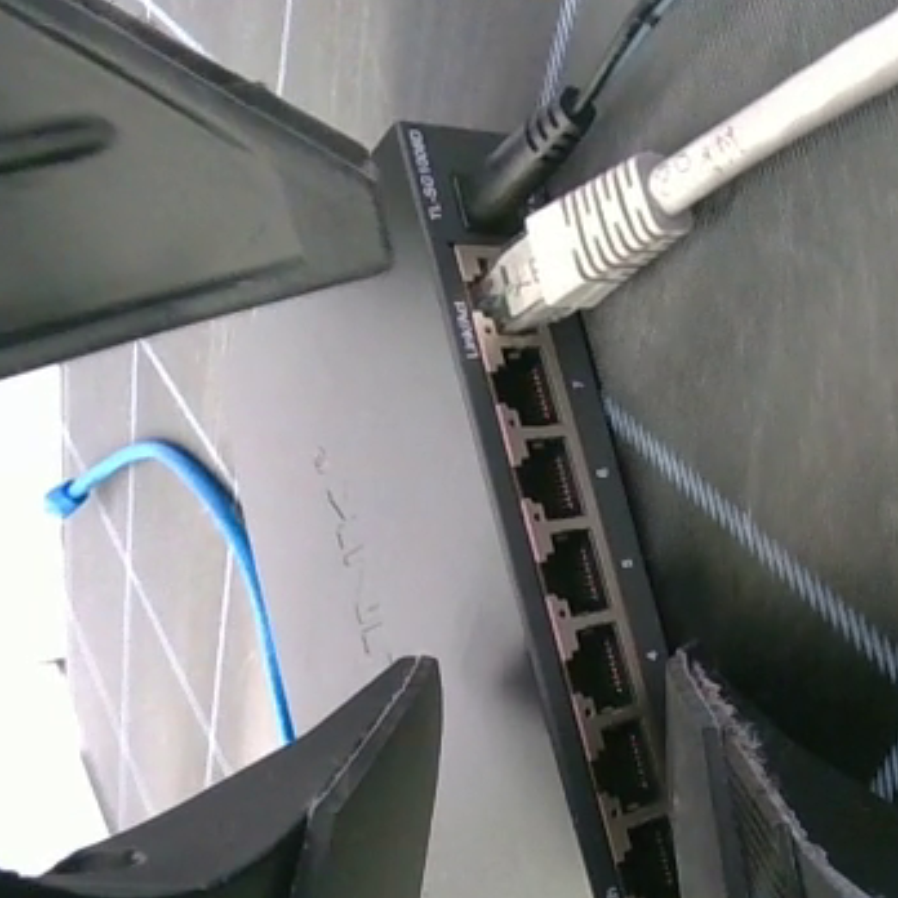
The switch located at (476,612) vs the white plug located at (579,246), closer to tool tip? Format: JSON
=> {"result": "switch"}
